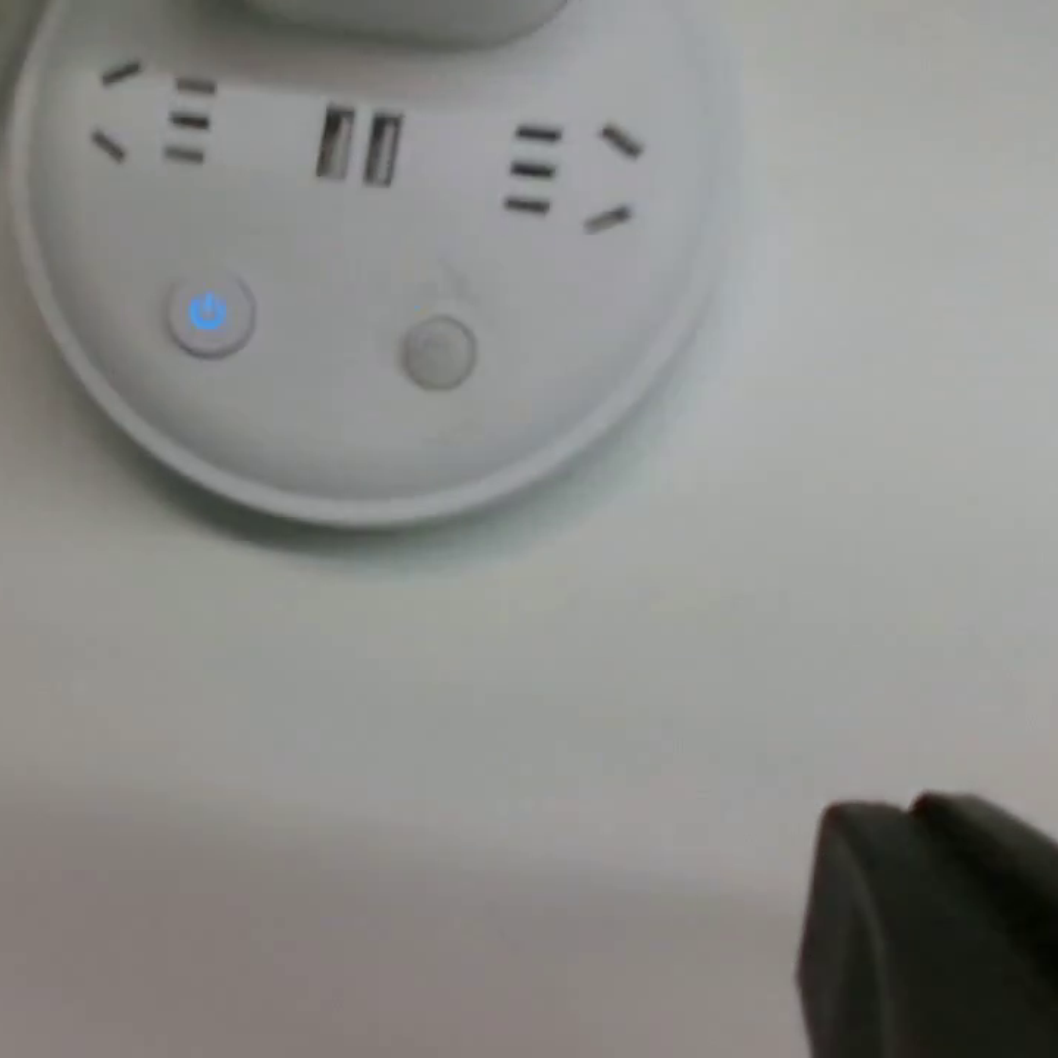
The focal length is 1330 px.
From the camera's viewpoint, should the plain button at pixel 437,351 be moved right or left to close the sideways gap to the blue-lit button at pixel 206,313?
Answer: left
Where, right or left, would the blue-lit button at pixel 206,313 be in a top-bottom flipped copy of the picture?
Answer: left
